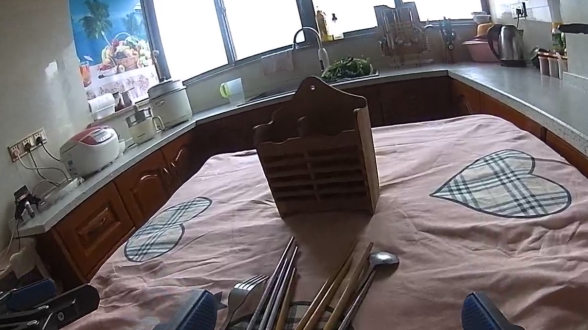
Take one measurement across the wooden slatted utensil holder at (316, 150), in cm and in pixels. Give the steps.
Physical span: about 18.6 cm
Edge pixels: (305, 79), (323, 211)
Span in the image = sqrt((323 - 305)^2 + (211 - 79)^2) = 133 px
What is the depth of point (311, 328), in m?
0.238
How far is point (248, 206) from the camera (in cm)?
48.0
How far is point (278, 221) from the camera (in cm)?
42.4
